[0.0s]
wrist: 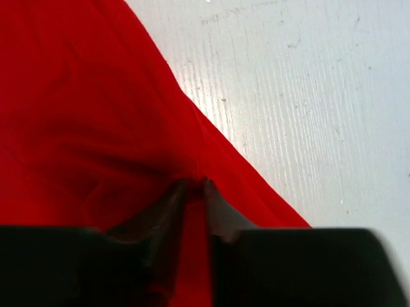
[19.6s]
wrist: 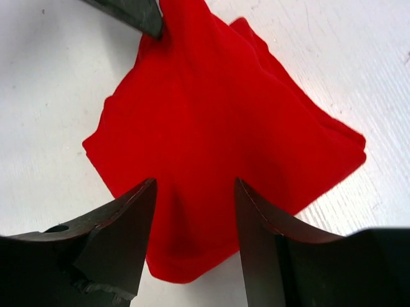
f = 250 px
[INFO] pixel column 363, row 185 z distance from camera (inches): 8.0
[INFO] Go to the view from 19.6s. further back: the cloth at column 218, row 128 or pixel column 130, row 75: pixel column 130, row 75
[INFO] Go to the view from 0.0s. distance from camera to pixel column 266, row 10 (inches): 6.8
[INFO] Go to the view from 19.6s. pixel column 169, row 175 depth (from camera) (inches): 8.1
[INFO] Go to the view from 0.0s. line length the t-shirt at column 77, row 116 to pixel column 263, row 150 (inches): 4.7
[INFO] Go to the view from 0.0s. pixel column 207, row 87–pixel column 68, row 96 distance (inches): 3.3
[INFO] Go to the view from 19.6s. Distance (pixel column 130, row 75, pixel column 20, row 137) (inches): 7.6
